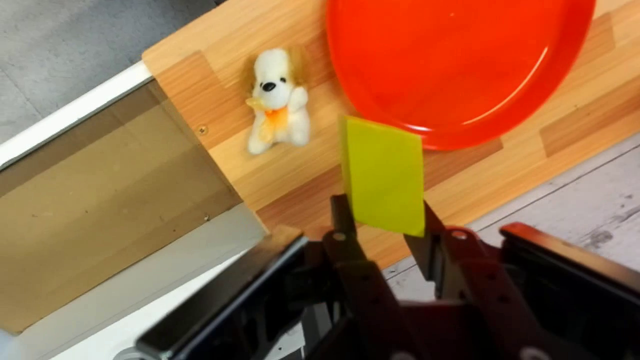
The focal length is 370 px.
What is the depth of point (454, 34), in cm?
25.1
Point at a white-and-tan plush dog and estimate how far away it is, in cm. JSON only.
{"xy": [278, 107], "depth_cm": 22.6}
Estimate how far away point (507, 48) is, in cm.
25.7
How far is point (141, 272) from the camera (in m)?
0.375
